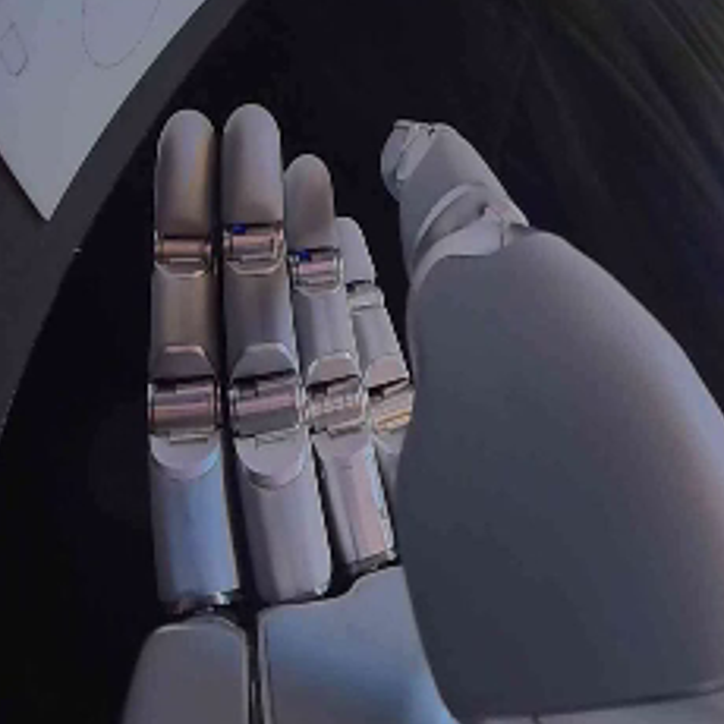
Comparing the spot at pixel (555,77) and the spot at pixel (687,127), the smaller distance from the camera belongs to the spot at pixel (555,77).
The depth of the spot at pixel (363,168) is 56 centimetres.
The Euclidean distance from the spot at pixel (524,83) to the spot at pixel (700,11) measures 157 centimetres.
In this image, the depth of the spot at pixel (700,11) is roughly 124 centimetres.
In camera coordinates, the spot at pixel (700,127) has a depth of 94 centimetres.
